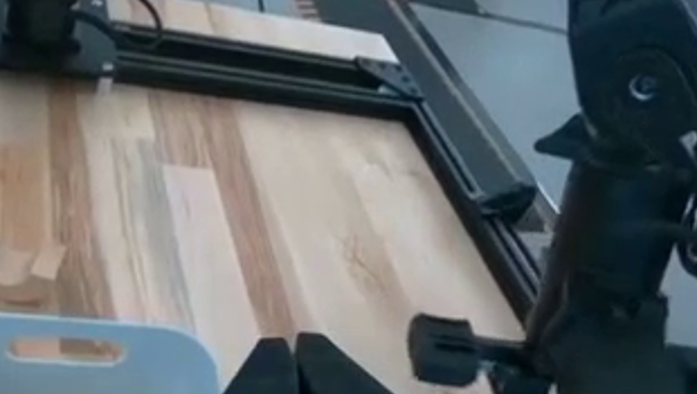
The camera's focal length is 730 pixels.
How far does the camera sit from point <401, 192> (m)? Answer in JSON. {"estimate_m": 0.668}
Estimate the distance between the camera and point <516, 201>. Answer in m. Answer in JSON. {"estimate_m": 0.674}
What's the range from the camera to point <468, 158> (m)? Answer in JSON. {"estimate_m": 0.722}
So how far is point <145, 190> from point <257, 118> (m)? Answer in JSON. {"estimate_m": 0.166}
So how far away from us is point <257, 118> in this picture (m)? Answer in JSON. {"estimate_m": 0.667}
